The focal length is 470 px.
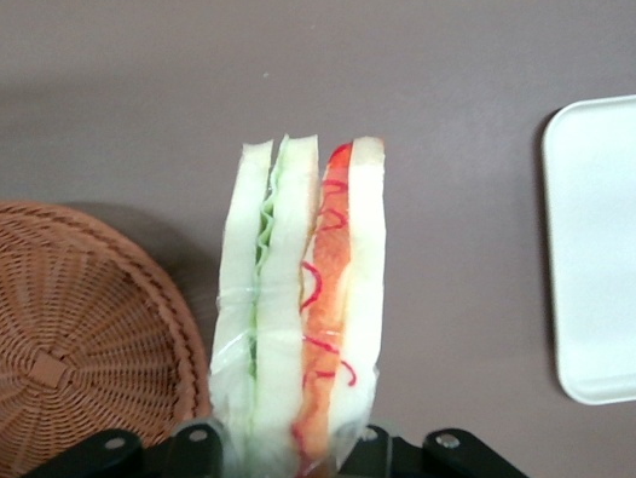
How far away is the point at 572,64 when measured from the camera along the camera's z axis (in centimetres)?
38.9

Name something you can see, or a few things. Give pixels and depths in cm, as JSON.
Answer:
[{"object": "reddish-brown wicker basket", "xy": [48, 349], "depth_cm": 40.4}, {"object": "sandwich", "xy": [299, 312], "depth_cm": 12.5}, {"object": "cream tray", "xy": [635, 245], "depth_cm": 40.1}]

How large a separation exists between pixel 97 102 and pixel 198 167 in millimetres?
101

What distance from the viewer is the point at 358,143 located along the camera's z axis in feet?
0.516

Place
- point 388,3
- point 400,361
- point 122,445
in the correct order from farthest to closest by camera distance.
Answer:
point 400,361 > point 388,3 > point 122,445

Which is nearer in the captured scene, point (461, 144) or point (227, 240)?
point (227, 240)

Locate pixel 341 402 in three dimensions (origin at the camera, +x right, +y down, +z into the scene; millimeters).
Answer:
(6, 40, 114)

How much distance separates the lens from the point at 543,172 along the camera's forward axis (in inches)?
15.64

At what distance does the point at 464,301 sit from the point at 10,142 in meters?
0.416

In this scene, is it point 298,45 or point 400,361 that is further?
point 400,361

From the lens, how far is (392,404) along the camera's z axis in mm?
423

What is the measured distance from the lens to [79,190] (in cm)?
40.7

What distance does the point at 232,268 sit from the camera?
0.139 meters

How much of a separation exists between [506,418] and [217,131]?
36.4cm

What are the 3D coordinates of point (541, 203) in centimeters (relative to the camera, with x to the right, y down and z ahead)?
(19.4, -3.0, 40.1)

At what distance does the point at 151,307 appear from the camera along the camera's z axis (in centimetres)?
40.0

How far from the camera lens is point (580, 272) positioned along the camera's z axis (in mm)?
404

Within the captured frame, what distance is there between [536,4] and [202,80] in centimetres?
28.5
